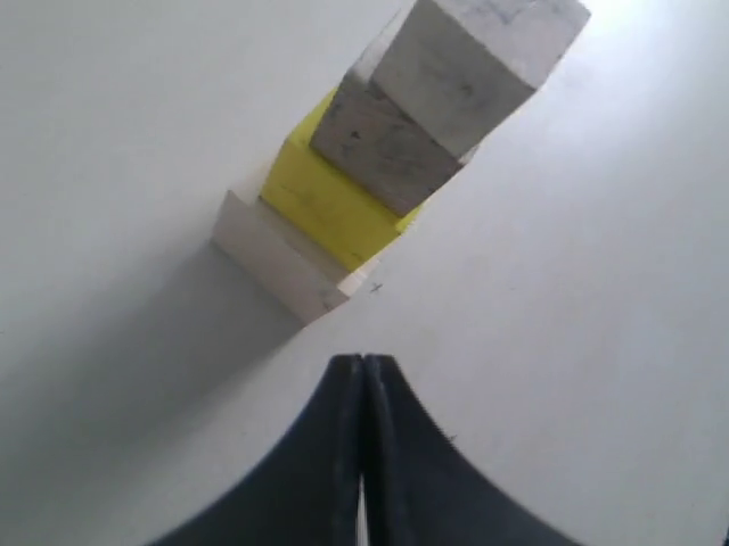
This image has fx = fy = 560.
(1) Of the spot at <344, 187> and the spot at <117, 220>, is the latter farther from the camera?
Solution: yep
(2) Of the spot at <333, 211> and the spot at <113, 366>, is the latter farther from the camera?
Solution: yep
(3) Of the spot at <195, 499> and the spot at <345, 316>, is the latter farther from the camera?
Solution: yep
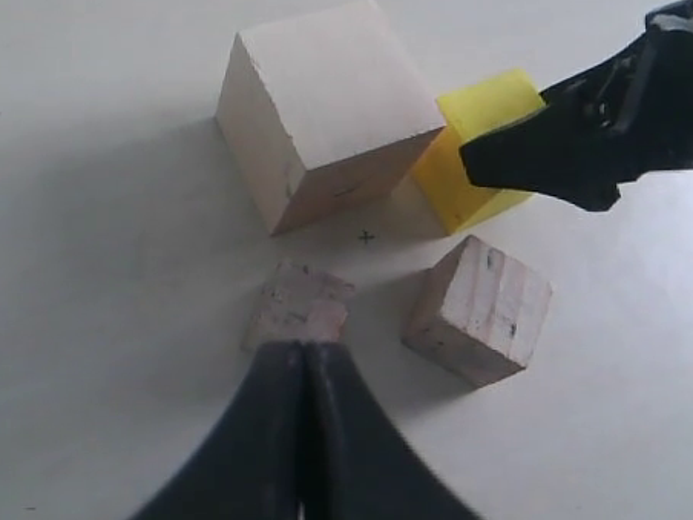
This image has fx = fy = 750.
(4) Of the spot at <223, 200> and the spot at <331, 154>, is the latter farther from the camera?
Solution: nope
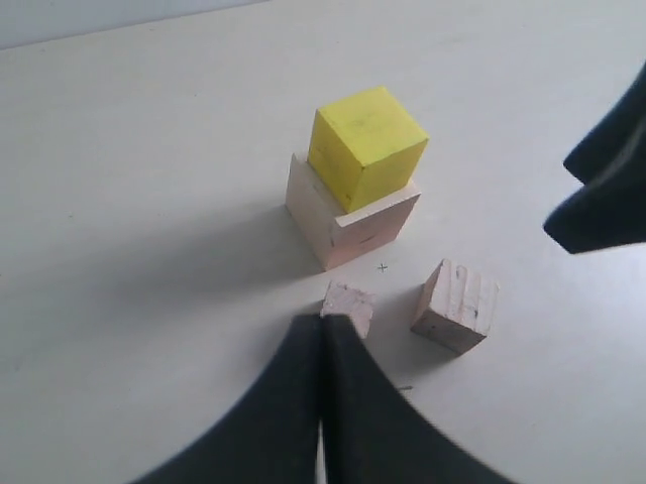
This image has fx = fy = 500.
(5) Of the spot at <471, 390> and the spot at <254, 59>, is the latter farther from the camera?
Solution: yep
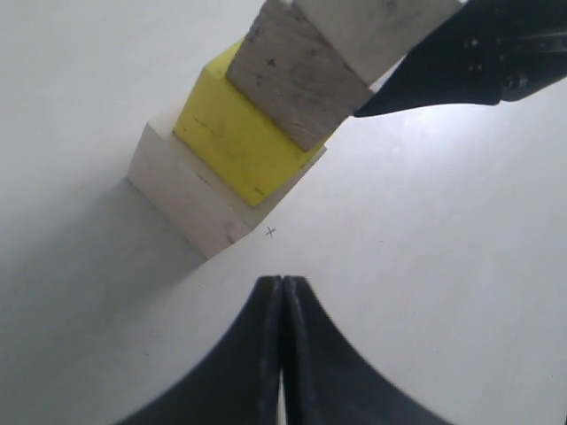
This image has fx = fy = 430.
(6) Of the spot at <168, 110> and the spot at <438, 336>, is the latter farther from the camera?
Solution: yep
